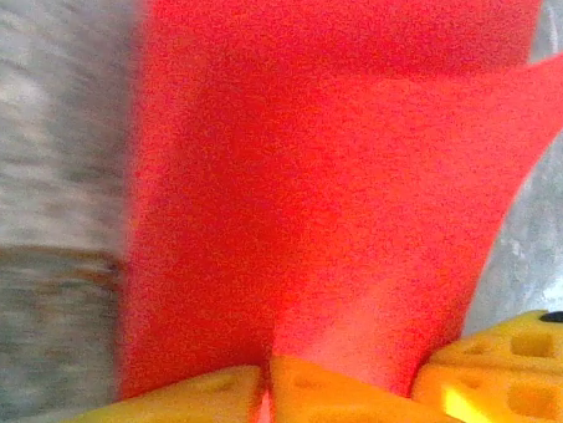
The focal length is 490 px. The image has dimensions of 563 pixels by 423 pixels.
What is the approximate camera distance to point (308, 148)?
7.3 cm

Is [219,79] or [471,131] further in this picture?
[471,131]

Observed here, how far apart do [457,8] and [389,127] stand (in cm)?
2.3

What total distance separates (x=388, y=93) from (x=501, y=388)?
0.083m

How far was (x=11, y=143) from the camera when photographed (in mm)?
49

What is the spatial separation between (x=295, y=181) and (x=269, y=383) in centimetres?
3.5

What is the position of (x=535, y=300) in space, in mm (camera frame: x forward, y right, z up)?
(177, 89, -31)

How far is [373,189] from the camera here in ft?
0.284

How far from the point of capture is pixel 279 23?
0.061 metres

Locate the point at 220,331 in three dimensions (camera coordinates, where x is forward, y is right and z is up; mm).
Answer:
(78, -10, -19)

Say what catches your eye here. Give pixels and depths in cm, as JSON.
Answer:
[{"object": "paper", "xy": [329, 176], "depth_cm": 7.8}]

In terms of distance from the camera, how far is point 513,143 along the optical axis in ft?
0.380

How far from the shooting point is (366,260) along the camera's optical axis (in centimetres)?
9.5

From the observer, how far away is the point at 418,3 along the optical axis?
7.5cm

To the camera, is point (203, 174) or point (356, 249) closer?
point (203, 174)

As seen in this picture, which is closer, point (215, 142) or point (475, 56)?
point (215, 142)

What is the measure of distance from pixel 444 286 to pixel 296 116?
73mm

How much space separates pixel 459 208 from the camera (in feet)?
0.359
